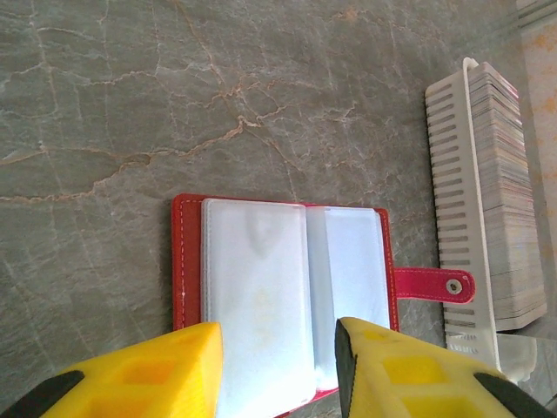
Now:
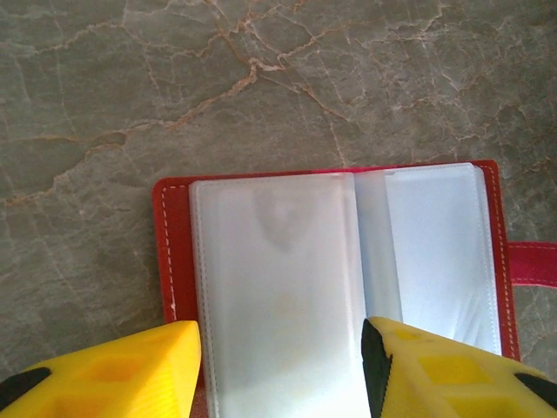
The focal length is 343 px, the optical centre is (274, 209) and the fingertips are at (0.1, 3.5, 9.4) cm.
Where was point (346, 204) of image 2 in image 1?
[302, 227]
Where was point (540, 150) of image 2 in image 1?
[409, 206]
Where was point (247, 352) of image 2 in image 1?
[235, 333]
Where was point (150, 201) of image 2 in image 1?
[165, 210]
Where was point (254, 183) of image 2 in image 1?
[246, 204]
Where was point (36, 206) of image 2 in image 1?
[78, 204]
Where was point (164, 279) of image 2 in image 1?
[176, 273]
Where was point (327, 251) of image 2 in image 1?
[289, 260]
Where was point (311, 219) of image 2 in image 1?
[280, 236]
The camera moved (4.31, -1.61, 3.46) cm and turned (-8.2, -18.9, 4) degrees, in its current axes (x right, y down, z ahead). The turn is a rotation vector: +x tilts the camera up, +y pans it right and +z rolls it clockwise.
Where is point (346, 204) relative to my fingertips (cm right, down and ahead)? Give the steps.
Same point in image 1: (302, 227)
Lens distortion: small
Without the rotation = (302, 227) rotated by (8.2, 18.9, -4) degrees = (424, 170)
Disparity in x = 424 - 346 = 78 px
Pixels from centre = 424 - 274 = 150 px
Depth = (focal length * move right - pixels from centre * move ahead) / disparity = (343 * 4.31 - 150 * 3.46) / 78 = (1478.33 - 519) / 78 = 959.33 / 78 = 12.3 cm
Right of the camera = (x - centre x) * depth / focal length = (346 - 274) * 12.3 / 343 = 2.6 cm
Down from the camera = (y - centre y) * depth / focal length = (204 - 209) * 12.3 / 343 = -0.2 cm
From the fingertips = (right, down, depth) - fingertips = (2.6, -0.2, 12.3) - (0.1, 3.5, 9.4) = (2.5, -3.7, 2.9) cm
Between the fingers? no
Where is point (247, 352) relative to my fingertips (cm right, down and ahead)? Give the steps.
Same point in image 1: (235, 333)
Lens distortion: small
Without the rotation = (235, 333) rotated by (8.2, 18.9, -4) degrees = (356, 280)
Disparity in x = 356 - 247 = 109 px
Pixels from centre = 356 - 274 = 82 px
Depth = (focal length * move right - pixels from centre * move ahead) / disparity = (343 * 4.31 - 82 * 3.46) / 109 = (1478.33 - 283.72) / 109 = 1194.61 / 109 = 11.0 cm
Right of the camera = (x - centre x) * depth / focal length = (247 - 274) * 11.0 / 343 = -0.9 cm
Down from the camera = (y - centre y) * depth / focal length = (352 - 209) * 11.0 / 343 = 4.6 cm
From the fingertips = (right, down, depth) - fingertips = (-0.9, 4.6, 11.0) - (0.1, 3.5, 9.4) = (-1.0, 1.1, 1.6) cm
Between the fingers? maybe
